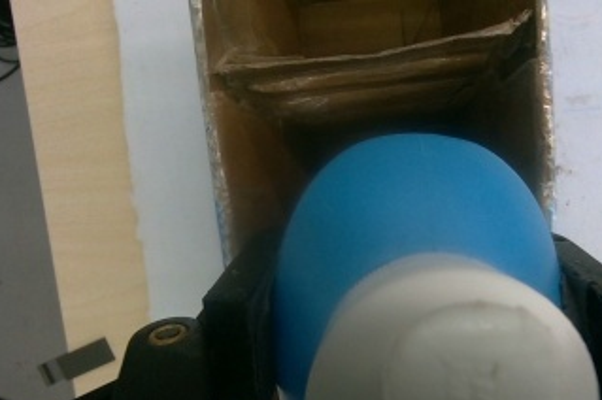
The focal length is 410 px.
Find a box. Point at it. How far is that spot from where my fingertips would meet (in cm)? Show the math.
Where the fingertips would meet: pixel (399, 254), depth ~ 11.4 cm
Box: pixel (448, 78), depth ~ 16.7 cm
Forward = object depth - fingertip depth = 16.7 - 11.4 = 5.3 cm
Right of the fingertips ~ 2.5 cm
Down from the fingertips ~ -6.8 cm
Total distance = sqrt(forward**2 + right**2 + down**2) = sqrt(5.3**2 + 2.5**2 + (-6.8)**2) = 9.0 cm
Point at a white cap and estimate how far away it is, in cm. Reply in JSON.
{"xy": [453, 372], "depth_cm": 5.1}
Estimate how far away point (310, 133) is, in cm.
24.9
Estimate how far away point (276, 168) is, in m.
0.181
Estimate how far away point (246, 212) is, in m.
0.143
